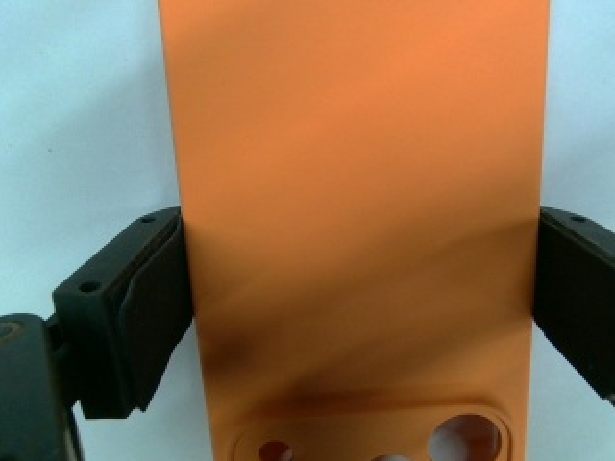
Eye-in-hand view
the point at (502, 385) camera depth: 0.09 m
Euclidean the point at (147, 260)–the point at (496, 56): 0.07 m
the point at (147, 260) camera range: 0.07 m
